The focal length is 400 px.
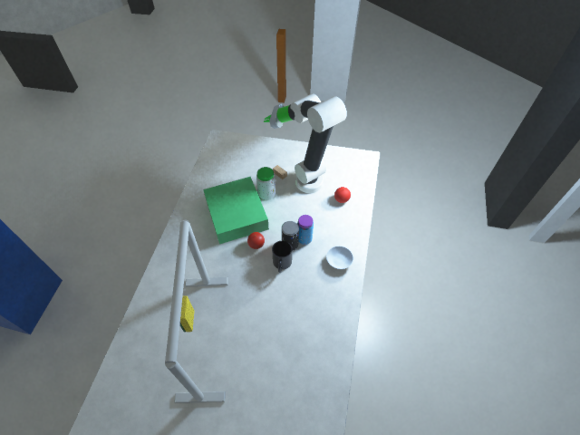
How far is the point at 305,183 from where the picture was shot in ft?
5.54

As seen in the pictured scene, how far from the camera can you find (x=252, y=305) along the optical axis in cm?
144.4

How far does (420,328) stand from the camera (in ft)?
6.89

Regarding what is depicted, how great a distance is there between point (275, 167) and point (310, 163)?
23.6 centimetres

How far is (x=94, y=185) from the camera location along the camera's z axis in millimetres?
2646

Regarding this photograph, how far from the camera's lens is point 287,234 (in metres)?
1.48

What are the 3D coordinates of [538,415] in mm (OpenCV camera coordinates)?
(1091, 874, 1881)

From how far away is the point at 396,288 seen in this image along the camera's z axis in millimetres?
2226

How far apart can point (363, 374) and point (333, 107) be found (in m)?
1.29

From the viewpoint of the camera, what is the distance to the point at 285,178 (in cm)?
179.3

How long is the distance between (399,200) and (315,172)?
1072 millimetres

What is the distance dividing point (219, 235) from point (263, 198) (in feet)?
0.91

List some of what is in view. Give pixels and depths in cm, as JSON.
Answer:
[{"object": "mug", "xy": [282, 251], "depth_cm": 155.8}, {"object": "jar", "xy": [265, 183], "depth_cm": 162.9}, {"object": "box", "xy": [236, 209], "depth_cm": 160.1}]

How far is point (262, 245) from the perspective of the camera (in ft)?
5.09

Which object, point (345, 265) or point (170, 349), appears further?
point (345, 265)

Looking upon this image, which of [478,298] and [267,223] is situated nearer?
[267,223]

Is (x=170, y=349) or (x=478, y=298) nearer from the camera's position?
(x=170, y=349)

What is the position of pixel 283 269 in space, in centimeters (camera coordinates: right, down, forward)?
(-2.8, 19.8, 152.9)
